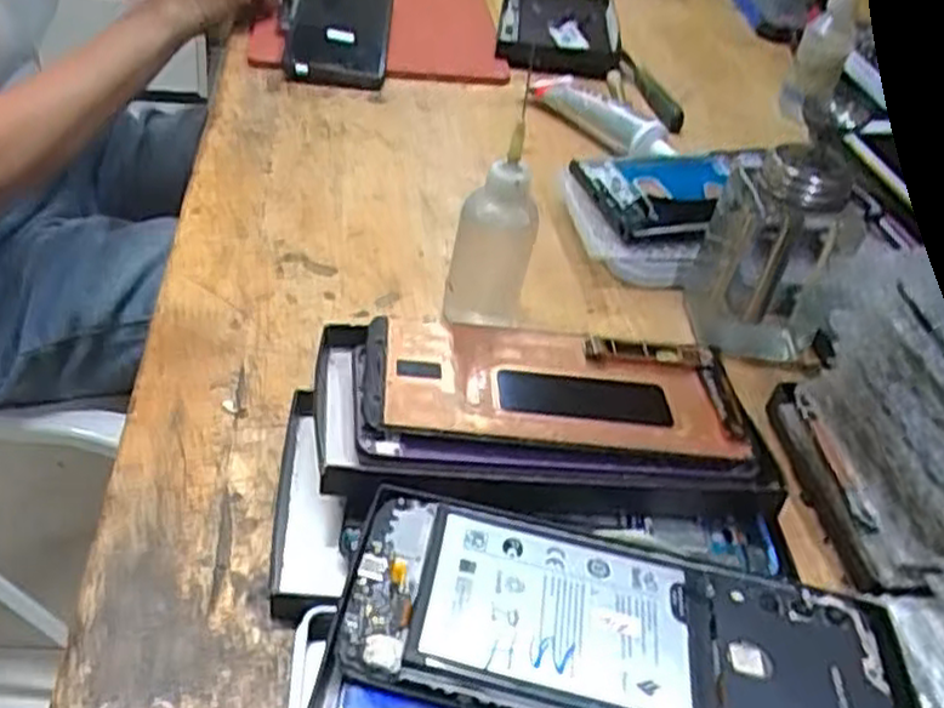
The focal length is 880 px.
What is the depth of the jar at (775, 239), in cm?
42.3
